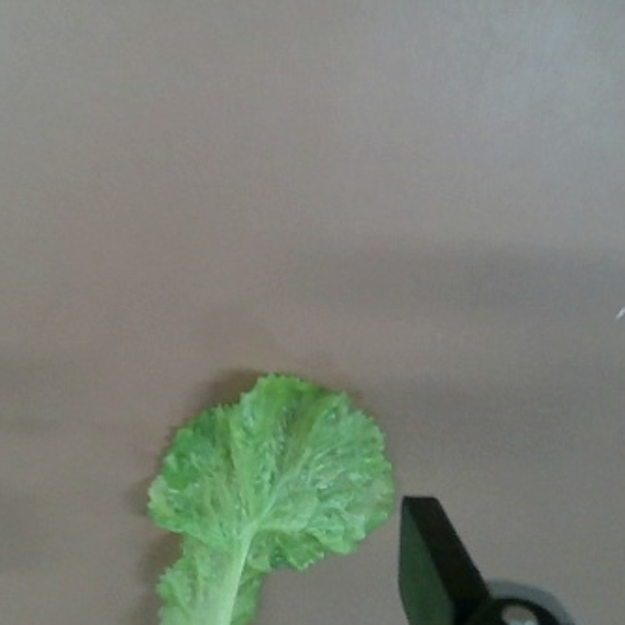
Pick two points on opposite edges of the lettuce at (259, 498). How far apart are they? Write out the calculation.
True size ≈ 13.9 cm
Opposite edges: (163, 600), (350, 404)
Size in pixels = √((350 − 163)² + (600 − 404)²) = 271 px
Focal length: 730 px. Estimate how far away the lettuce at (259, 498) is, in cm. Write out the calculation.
Distance = focal length × true size / size in pixels = 730 × 13.9 / 271 = 37.4 cm
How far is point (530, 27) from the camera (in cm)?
34.9
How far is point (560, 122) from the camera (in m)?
0.360
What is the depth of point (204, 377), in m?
0.368
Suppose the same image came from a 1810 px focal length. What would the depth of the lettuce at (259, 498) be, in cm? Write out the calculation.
Distance = focal length × true size / size in pixels = 1810 × 13.9 / 271 = 92.8 cm
